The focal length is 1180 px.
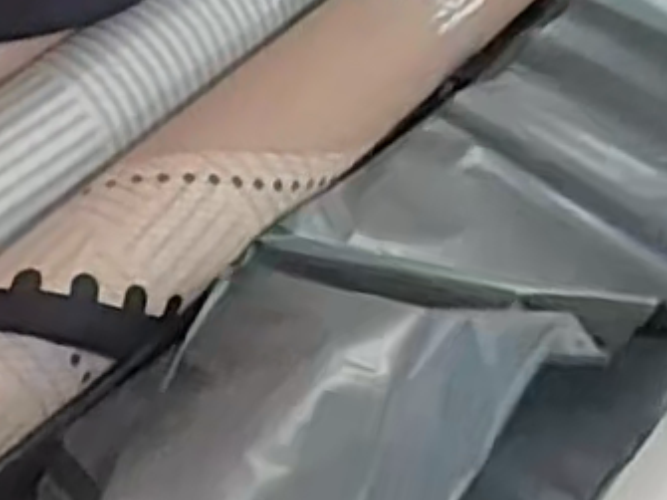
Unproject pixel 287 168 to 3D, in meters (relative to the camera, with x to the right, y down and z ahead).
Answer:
(-0.028, -0.048, 0.704)

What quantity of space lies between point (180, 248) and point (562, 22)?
0.374 metres

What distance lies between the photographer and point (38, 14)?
679mm

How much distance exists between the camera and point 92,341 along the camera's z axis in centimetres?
60.2

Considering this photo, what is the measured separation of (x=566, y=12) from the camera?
884 mm

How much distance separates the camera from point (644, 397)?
67.7 cm

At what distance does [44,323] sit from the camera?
0.590m

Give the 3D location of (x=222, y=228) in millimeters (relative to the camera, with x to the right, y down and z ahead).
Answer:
(-63, -12, 658)

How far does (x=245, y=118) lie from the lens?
2.407 feet

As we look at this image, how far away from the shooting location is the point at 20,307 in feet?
1.932

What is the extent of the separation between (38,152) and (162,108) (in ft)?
0.278

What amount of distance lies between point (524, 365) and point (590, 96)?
295mm

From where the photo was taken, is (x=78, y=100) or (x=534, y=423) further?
(x=78, y=100)

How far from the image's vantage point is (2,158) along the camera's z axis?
663 mm

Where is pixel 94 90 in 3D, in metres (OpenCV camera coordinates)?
(-0.143, -0.096, 0.693)

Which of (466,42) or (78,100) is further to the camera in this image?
(466,42)

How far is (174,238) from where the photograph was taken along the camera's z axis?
2.082ft

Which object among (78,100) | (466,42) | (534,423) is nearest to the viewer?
(534,423)

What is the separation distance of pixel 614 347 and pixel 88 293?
10.76 inches

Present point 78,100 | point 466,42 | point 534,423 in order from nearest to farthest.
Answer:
point 534,423, point 78,100, point 466,42

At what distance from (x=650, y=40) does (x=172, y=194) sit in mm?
401

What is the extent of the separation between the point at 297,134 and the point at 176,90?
3.15 inches
